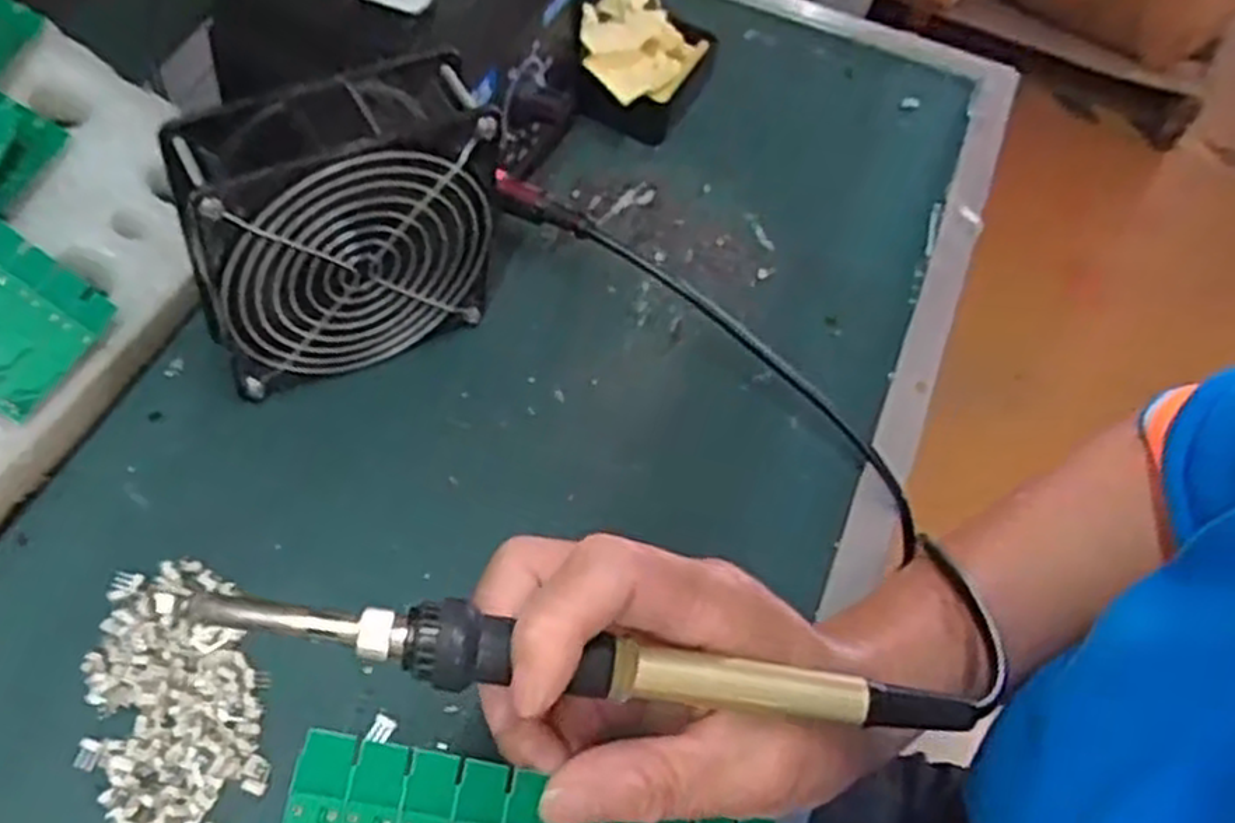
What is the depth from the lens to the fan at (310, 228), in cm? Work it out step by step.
Opposite edges: (179, 222), (501, 134)
Physical span parallel to the image plane: about 13.6 cm
Apparent span = sqrt((501 - 179)^2 + (222 - 134)^2) = 334 px
Focal length: about 990 px
Depth = focal length * physical span / apparent span = 990 * 13.6 / 334 = 40.3 cm
